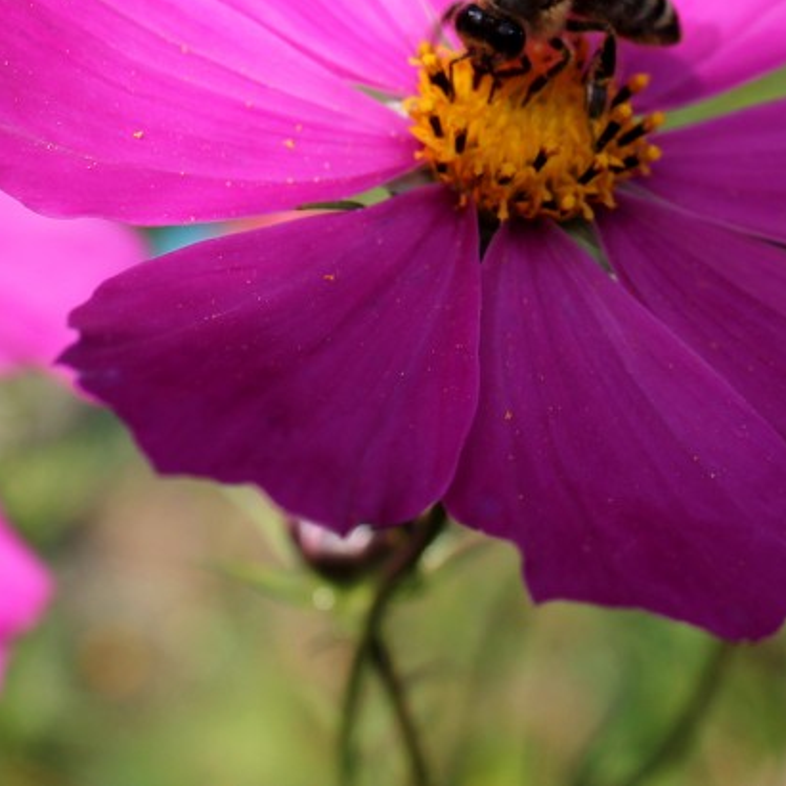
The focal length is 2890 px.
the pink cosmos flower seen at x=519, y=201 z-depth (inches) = 6.2
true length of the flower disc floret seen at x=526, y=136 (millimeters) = 14
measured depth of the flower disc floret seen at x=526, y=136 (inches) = 6.2
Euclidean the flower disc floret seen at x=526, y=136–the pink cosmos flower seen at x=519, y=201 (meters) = 0.004
